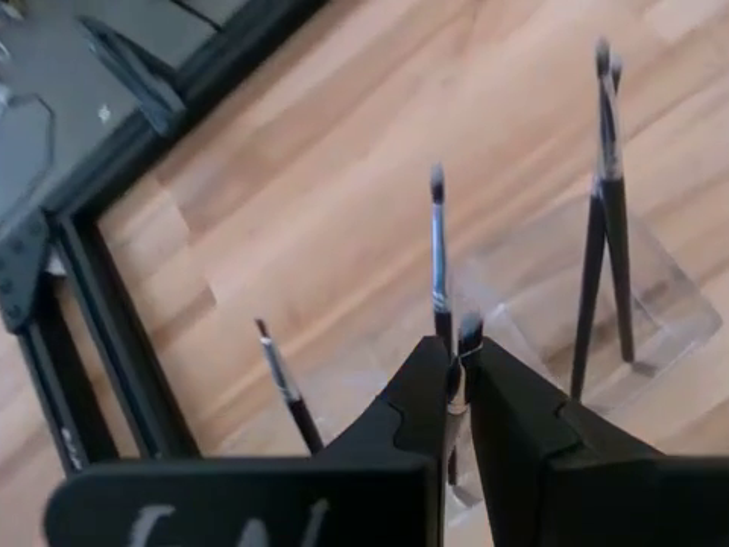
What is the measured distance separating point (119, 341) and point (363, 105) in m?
0.200

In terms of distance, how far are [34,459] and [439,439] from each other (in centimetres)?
37.9

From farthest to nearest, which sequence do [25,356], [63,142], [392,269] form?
[63,142] > [25,356] > [392,269]

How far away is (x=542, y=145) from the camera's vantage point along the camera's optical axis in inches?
9.14

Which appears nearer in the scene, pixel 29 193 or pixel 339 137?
pixel 339 137

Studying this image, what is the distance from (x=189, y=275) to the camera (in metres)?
0.313

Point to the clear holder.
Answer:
(655, 312)

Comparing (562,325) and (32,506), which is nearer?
(562,325)

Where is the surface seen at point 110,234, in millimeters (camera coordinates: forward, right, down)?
(346, -168, -26)

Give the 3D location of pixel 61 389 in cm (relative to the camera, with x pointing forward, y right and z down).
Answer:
(32.1, -18.5, 7.2)

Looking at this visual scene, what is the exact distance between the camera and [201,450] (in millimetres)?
293

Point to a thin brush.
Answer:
(439, 251)

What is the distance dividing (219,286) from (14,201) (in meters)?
1.885

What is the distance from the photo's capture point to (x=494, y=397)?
0.078m

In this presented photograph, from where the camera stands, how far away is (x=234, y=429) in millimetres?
284

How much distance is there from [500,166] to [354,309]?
0.105 meters

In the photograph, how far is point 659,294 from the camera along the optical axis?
20.2 centimetres

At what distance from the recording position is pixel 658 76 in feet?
0.702

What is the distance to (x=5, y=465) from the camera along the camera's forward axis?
0.358 m
